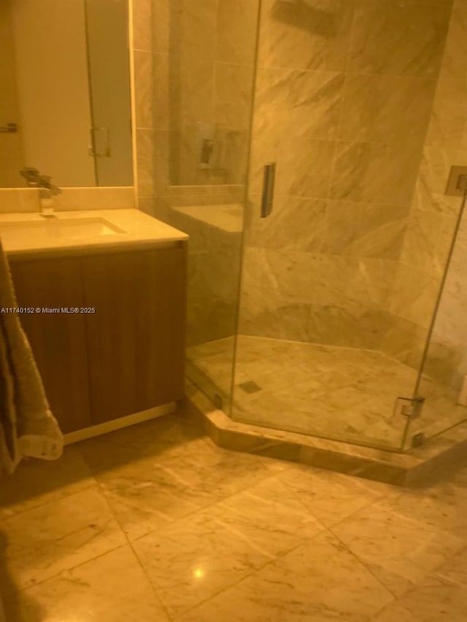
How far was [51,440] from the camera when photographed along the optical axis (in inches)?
44.9

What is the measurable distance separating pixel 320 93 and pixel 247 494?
1.89 meters

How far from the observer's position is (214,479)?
1.69m

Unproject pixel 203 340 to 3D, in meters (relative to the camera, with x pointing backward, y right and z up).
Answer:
(-2.28, -0.15, -0.15)

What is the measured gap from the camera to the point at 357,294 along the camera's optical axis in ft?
8.34

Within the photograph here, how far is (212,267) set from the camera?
7.30 ft

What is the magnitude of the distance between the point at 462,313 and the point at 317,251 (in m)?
0.81

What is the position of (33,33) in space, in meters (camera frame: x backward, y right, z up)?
(-1.69, -0.76, 1.06)

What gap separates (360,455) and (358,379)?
2.05ft

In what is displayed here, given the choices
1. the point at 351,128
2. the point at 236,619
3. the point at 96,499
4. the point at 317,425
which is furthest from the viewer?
the point at 351,128

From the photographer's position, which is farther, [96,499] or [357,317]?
[357,317]

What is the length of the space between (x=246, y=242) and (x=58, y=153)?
1.05 meters

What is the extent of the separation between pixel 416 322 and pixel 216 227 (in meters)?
1.20

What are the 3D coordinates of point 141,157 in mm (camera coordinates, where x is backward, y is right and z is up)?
(-2021, -419, 700)

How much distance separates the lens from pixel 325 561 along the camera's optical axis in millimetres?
1390

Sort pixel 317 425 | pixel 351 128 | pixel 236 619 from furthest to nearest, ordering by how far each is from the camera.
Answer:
pixel 351 128, pixel 317 425, pixel 236 619

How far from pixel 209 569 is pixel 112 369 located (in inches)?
31.3

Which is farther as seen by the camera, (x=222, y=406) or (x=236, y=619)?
(x=222, y=406)

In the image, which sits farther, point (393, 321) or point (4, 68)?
point (393, 321)

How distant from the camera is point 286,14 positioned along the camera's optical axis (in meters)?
2.10

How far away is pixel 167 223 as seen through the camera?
2.13m

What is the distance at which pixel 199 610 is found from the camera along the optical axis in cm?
122

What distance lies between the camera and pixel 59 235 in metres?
1.70
